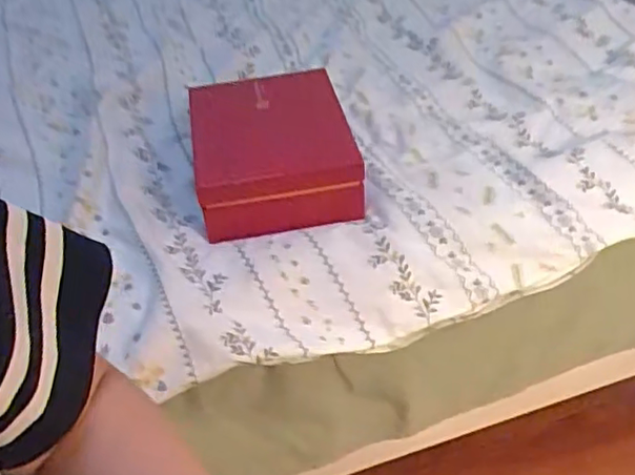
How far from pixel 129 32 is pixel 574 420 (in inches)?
33.79

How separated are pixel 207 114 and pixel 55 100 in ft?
0.81

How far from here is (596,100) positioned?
0.73 meters

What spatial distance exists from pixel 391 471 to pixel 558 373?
11.49 inches

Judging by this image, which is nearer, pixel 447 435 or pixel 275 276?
pixel 275 276

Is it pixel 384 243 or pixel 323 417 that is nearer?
pixel 384 243

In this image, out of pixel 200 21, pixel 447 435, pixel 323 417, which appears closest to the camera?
pixel 323 417

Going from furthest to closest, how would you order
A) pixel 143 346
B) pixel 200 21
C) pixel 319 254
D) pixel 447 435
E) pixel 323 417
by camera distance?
pixel 200 21 > pixel 447 435 > pixel 323 417 > pixel 319 254 > pixel 143 346

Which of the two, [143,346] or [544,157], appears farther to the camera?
[544,157]

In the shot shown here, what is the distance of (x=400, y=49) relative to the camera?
33.70 inches

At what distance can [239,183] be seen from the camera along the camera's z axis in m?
0.59

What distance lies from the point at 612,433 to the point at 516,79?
0.55 meters

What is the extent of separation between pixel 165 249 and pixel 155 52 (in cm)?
38.3

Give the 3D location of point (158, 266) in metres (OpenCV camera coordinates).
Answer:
(-0.138, 0.025, 0.570)

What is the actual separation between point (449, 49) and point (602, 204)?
29.5 cm

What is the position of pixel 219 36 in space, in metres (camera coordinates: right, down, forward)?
(-0.138, -0.283, 0.925)

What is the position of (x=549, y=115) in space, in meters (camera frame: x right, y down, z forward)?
(0.256, -0.135, 0.725)

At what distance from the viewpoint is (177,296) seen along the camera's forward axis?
21.36 inches

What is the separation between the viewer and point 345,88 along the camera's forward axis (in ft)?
2.59

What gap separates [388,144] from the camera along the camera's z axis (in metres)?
0.71

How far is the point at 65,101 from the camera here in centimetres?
79.8

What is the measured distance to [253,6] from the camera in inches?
38.18

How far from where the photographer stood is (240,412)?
610 millimetres
